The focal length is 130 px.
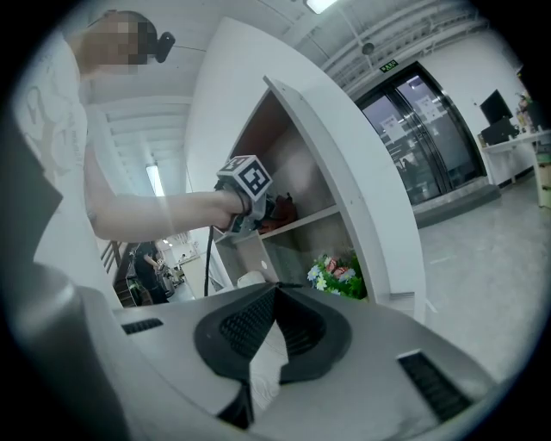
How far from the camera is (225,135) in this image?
652mm

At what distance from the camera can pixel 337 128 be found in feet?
0.84

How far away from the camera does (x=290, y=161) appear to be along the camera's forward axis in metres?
0.38

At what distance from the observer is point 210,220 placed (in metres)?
0.21

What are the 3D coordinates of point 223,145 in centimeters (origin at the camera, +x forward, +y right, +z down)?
(70.1, -31.8, -43.6)

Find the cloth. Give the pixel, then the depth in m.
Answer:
(281, 209), 0.366 m

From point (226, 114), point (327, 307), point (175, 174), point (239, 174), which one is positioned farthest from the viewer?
point (175, 174)

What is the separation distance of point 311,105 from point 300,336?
1.440ft

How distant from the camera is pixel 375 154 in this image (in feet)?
0.71

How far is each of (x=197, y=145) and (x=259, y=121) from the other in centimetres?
125.7

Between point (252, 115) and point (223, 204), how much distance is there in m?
0.23

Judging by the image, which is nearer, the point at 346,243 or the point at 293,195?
the point at 346,243

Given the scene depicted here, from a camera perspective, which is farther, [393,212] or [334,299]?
[393,212]

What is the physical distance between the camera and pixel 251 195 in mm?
235

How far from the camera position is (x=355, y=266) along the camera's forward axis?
0.776 feet

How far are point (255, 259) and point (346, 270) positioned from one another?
23.35 inches

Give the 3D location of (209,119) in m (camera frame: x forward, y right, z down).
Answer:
(0.787, -0.504, -0.751)

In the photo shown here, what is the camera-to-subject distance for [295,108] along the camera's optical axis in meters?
0.20
